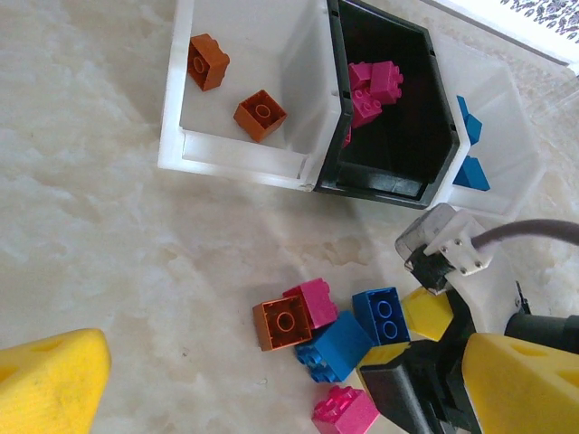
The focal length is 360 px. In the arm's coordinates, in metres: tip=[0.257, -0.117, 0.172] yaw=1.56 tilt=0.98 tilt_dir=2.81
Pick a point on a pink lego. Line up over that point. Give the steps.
Pink lego: at (348, 411)
Spot straight below the gripper: (176, 371)
Gap right in the image: about 0.106 m
Gap up in the image: about -0.022 m
Image right, in the arm's axes = (cos(yaw), sin(yaw)) = (cos(1.56), sin(1.56)) = (0.011, 1.000)
Image up, in the arm's axes = (-sin(yaw), cos(yaw)) = (-1.000, 0.011)
Move = gap right * image right + gap up * image up = 0.106 * (0.011, 1.000) + (-0.022) * (-1.000, 0.011) = (0.023, 0.106) m
Goal = tip + move = (0.257, -0.117) + (0.023, 0.106) = (0.280, -0.011) m
Length of the move = sqrt(0.023^2 + 0.106^2) = 0.108 m
Lined up already (within 0.02 m)? 0.108 >= 0.02, so no
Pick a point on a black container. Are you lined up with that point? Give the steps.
Black container: at (396, 158)
Spot straight below the gripper: (176, 371)
Gap right in the image: about 0.190 m
Gap up in the image: about 0.208 m
Image right, in the arm's axes = (cos(yaw), sin(yaw)) = (cos(1.56), sin(1.56)) = (0.011, 1.000)
Image up, in the arm's axes = (-sin(yaw), cos(yaw)) = (-1.000, 0.011)
Move = gap right * image right + gap up * image up = 0.190 * (0.011, 1.000) + 0.208 * (-1.000, 0.011) = (-0.206, 0.192) m
Goal = tip + move = (0.257, -0.117) + (-0.206, 0.192) = (0.051, 0.075) m
Length of the move = sqrt((-0.206)^2 + 0.192^2) = 0.282 m
Lined up (within 0.02 m)? 0.282 >= 0.02, so no
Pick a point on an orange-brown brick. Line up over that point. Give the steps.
Orange-brown brick: at (208, 62)
Spot straight below the gripper: (176, 371)
Gap right in the image: about -0.013 m, ignoring height (the point only appears right of the landing spot because of the viewpoint)
Gap up in the image: about 0.231 m
Image right, in the arm's axes = (cos(yaw), sin(yaw)) = (cos(1.56), sin(1.56)) = (0.011, 1.000)
Image up, in the arm's axes = (-sin(yaw), cos(yaw)) = (-1.000, 0.011)
Move = gap right * image right + gap up * image up = -0.013 * (0.011, 1.000) + 0.231 * (-1.000, 0.011) = (-0.231, -0.010) m
Goal = tip + move = (0.257, -0.117) + (-0.231, -0.010) = (0.026, -0.127) m
Length of the move = sqrt((-0.231)^2 + (-0.010)^2) = 0.231 m
Lined up already (within 0.02 m)? 0.231 >= 0.02, so no
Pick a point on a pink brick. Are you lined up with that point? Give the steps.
Pink brick: at (386, 77)
Spot straight below the gripper: (176, 371)
Gap right in the image: about 0.156 m
Gap up in the image: about 0.273 m
Image right, in the arm's axes = (cos(yaw), sin(yaw)) = (cos(1.56), sin(1.56)) = (0.011, 1.000)
Image up, in the arm's axes = (-sin(yaw), cos(yaw)) = (-1.000, 0.011)
Move = gap right * image right + gap up * image up = 0.156 * (0.011, 1.000) + 0.273 * (-1.000, 0.011) = (-0.271, 0.159) m
Goal = tip + move = (0.257, -0.117) + (-0.271, 0.159) = (-0.014, 0.042) m
Length of the move = sqrt((-0.271)^2 + 0.159^2) = 0.314 m
Lined up (within 0.02 m)? 0.314 >= 0.02, so no
